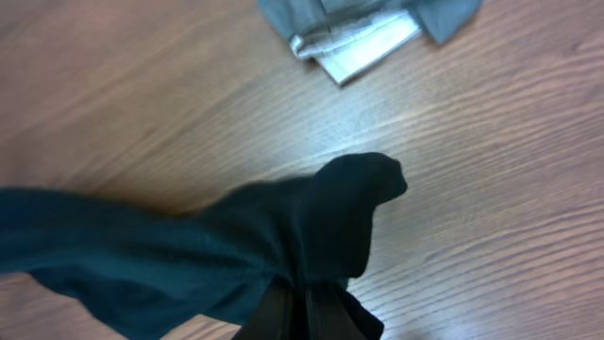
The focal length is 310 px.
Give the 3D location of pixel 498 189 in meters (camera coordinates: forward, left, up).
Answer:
(0.344, -0.226, -0.023)

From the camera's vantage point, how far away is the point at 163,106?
1.426 feet

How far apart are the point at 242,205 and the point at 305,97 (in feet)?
0.523

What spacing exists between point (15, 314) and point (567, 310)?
30.69 inches

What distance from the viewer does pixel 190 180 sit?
1.401 ft

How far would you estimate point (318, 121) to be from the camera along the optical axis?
387mm

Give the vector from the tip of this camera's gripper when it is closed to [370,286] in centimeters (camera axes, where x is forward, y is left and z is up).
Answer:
(28.1, -8.8, -11.0)

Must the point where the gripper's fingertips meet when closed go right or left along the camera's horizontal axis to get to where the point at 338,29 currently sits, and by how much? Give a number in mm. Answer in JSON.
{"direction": "right", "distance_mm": 43}

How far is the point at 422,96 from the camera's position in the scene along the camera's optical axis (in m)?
0.360

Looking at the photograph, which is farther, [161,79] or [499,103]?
[161,79]

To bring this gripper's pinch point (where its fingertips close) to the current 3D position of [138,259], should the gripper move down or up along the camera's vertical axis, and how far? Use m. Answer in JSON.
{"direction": "down", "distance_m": 0.078}

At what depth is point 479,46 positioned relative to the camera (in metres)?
0.346

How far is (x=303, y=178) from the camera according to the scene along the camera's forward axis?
0.392 m

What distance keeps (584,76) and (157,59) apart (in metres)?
0.524

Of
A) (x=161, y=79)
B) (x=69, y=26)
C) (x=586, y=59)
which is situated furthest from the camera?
(x=69, y=26)

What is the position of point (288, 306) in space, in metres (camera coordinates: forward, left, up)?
(0.066, 0.002, -0.030)

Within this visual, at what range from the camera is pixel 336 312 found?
63 millimetres

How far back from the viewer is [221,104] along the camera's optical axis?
415mm

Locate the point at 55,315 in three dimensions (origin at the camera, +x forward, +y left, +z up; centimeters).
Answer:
(48.2, 38.8, -23.4)

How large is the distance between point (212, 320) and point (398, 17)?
450mm

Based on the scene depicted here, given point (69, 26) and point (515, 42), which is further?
point (69, 26)

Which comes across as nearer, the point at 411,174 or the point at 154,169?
the point at 411,174

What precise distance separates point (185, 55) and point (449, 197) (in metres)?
0.392

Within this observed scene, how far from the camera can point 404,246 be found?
0.366m

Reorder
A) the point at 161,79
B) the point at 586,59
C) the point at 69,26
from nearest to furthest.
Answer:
the point at 586,59 < the point at 161,79 < the point at 69,26

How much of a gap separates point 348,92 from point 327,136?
0.199 feet

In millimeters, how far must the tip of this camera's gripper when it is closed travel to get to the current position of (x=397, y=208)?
298
